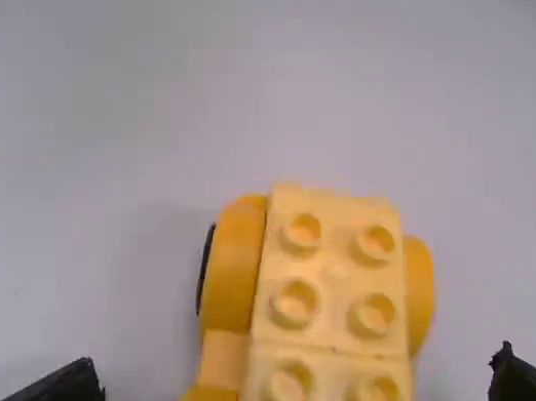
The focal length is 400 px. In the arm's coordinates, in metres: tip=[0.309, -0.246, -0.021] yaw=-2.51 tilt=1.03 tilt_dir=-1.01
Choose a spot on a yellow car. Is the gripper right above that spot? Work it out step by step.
Yellow car: pixel (332, 332)
Spot straight below the gripper: (296, 378)
Offset right in the image ≈ 0.004 m
Offset up in the image ≈ 0.003 m
Image right, in the arm's axes = (cos(yaw), sin(yaw)) = (cos(-2.51), sin(-2.51)) = (-0.807, -0.590)
Image up, in the arm's axes = (-sin(yaw), cos(yaw)) = (0.590, -0.807)
Move = offset right · image right + offset up · image up = 0.004 · (-0.807, -0.590) + 0.003 · (0.590, -0.807) = (-0.001, -0.005) m
New position = tip + move = (0.309, -0.246) + (-0.001, -0.005) = (0.308, -0.251) m
Distance to move = √((-0.001)² + (-0.005)²) = 0.005 m
Lined up (within 0.02 m)? 0.005 < 0.02, so yes
